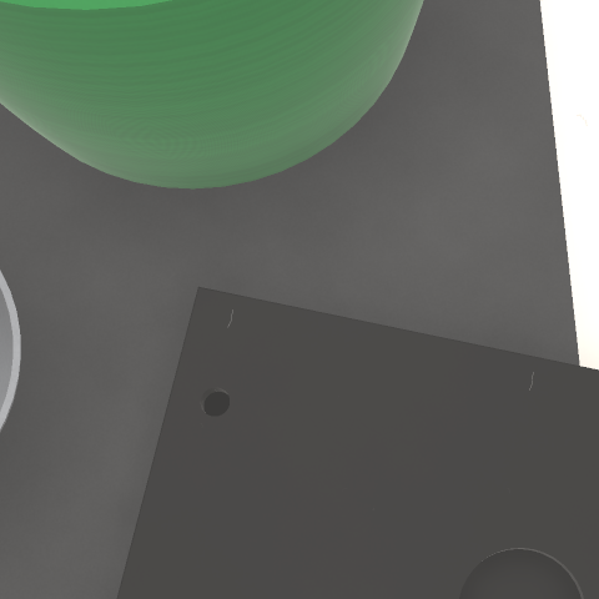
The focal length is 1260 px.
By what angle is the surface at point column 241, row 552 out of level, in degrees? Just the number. 0
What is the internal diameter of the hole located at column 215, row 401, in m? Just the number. 0.009
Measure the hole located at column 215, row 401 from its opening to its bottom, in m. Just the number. 0.007
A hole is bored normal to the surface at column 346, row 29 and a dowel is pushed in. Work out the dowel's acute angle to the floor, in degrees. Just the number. 4
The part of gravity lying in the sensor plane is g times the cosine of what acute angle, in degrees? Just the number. 75
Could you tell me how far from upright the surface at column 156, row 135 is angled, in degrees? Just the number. 5
